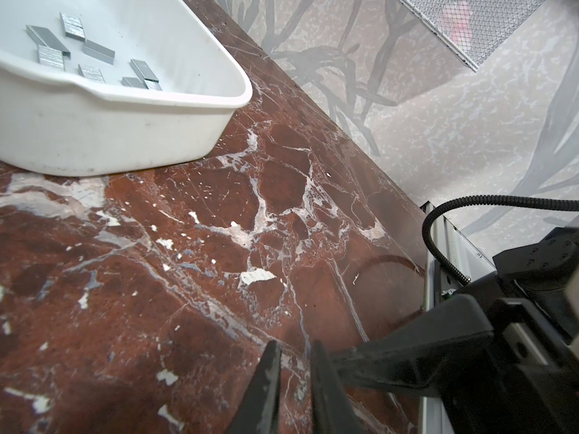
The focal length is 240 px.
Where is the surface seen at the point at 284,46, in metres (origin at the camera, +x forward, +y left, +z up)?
(0.573, 0.012, 0.375)

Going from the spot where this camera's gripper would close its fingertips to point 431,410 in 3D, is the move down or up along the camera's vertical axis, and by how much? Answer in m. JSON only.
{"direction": "down", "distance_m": 0.088}

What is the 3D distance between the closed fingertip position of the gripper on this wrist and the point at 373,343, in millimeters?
45

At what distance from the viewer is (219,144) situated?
0.238 metres

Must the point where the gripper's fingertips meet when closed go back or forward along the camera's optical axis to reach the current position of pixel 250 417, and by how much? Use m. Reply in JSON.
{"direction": "back", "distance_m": 0.034}

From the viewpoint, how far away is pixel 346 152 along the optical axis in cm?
43.1

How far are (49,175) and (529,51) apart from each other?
63.2 centimetres

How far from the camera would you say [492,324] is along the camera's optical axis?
0.121 m

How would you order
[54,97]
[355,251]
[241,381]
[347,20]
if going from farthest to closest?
1. [347,20]
2. [355,251]
3. [241,381]
4. [54,97]

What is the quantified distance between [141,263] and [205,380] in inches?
2.60

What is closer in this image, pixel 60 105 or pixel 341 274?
pixel 60 105

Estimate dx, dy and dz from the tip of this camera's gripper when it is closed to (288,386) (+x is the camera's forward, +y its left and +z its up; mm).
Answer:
(44, 2, -39)

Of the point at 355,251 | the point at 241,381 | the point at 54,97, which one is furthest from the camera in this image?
the point at 355,251

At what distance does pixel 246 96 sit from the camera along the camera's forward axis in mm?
176

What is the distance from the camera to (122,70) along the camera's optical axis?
216 mm

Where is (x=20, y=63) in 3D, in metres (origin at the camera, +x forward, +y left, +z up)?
(0.087, 0.094, 0.050)

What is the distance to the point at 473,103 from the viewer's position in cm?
44.6

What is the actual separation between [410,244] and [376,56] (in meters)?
0.374

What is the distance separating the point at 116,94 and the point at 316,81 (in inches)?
21.26

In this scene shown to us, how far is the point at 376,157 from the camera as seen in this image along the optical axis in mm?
560

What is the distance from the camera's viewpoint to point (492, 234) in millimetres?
514

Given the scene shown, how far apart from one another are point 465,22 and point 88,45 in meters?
0.458

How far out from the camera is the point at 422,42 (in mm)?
451

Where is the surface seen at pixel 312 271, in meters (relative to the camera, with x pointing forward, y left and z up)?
(0.205, -0.019, -0.043)

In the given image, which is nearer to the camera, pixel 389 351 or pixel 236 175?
pixel 389 351

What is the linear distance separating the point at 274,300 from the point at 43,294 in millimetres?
115
